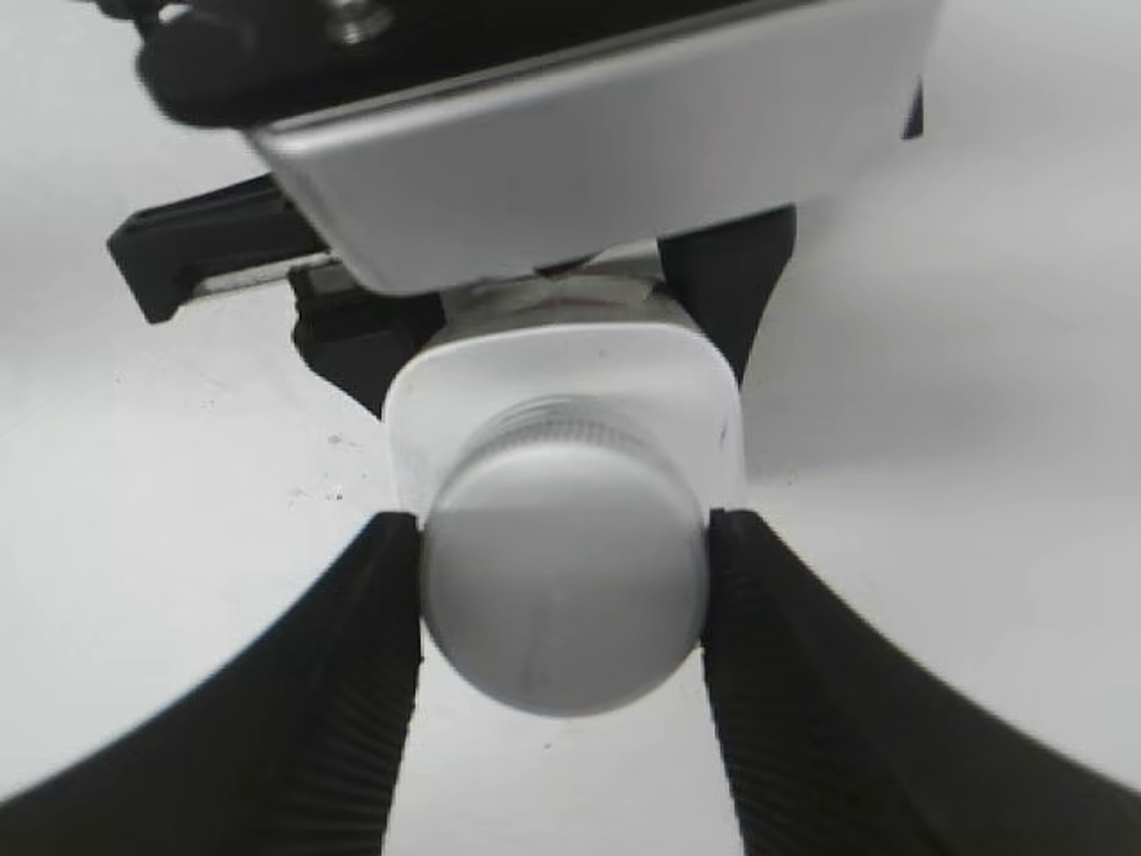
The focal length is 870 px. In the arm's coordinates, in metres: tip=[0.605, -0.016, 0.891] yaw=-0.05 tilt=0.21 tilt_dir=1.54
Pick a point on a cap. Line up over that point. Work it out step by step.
Cap: pixel (562, 598)
Spot straight below the gripper: (566, 579)
Error right in the image ≈ 0.000 m
Error up in the image ≈ 0.003 m
Image right, in the arm's axes = (cos(yaw), sin(yaw)) = (cos(-0.05), sin(-0.05)) = (0.999, -0.050)
Image up, in the arm's axes = (-sin(yaw), cos(yaw)) = (0.050, 0.999)
Move = error right * image right + error up * image up = 0.000 * (0.999, -0.050) + 0.003 * (0.050, 0.999) = (0.000, 0.003) m
Target = tip + move = (0.605, -0.016) + (0.000, 0.003) = (0.605, -0.013) m
Distance to move = sqrt(0.000^2 + 0.003^2) = 0.003 m
Lined up to begin with (within 0.02 m)? 0.003 < 0.02, so yes
